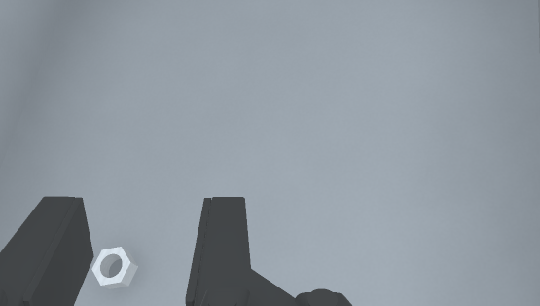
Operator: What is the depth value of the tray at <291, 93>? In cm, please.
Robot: 16.9 cm.
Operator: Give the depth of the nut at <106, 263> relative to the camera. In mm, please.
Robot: 156 mm.
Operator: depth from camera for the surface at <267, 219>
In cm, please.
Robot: 15.4 cm.
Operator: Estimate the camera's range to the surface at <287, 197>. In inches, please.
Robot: 6.1 in.
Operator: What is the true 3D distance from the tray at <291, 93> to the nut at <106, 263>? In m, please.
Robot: 0.071 m.
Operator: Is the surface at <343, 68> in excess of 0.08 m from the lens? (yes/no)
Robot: Yes.
